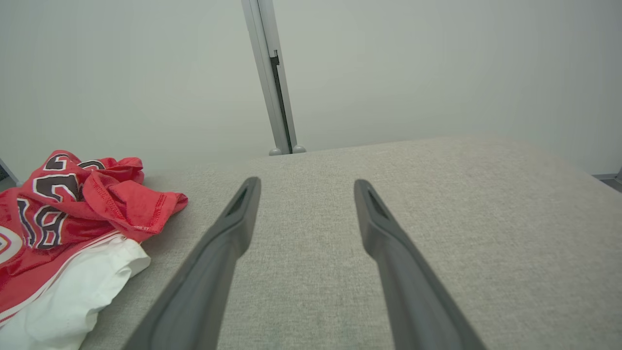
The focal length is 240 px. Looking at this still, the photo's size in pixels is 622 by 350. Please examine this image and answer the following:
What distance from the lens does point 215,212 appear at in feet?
0.898

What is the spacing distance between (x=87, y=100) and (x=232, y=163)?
0.573m

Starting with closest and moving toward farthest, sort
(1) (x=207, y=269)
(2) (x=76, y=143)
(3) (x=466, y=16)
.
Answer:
(1) (x=207, y=269)
(3) (x=466, y=16)
(2) (x=76, y=143)

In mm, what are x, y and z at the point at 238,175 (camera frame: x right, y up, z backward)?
(-104, -5, -350)

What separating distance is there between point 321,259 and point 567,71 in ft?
2.541

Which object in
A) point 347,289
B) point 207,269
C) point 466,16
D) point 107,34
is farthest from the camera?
point 107,34

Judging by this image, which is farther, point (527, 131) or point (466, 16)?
point (527, 131)

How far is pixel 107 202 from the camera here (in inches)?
8.62

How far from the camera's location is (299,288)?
0.181 meters

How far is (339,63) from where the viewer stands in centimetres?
56.8

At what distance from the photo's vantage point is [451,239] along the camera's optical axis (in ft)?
0.670

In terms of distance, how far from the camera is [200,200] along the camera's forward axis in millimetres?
301

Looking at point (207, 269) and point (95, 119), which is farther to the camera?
point (95, 119)

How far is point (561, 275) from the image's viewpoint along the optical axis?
0.538 feet

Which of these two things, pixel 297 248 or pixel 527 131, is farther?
pixel 527 131

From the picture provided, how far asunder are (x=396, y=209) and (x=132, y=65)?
71.0cm

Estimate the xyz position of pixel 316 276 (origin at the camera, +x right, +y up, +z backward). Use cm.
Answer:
(0.5, -8.3, -18.8)

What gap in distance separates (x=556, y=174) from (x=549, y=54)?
47.4 centimetres

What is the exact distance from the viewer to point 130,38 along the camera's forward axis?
557 mm

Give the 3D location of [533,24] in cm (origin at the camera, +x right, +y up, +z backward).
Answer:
(49.8, 32.8, -49.8)

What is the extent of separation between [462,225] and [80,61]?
0.885m

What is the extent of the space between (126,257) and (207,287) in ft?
0.616

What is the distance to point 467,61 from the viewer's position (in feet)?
1.798
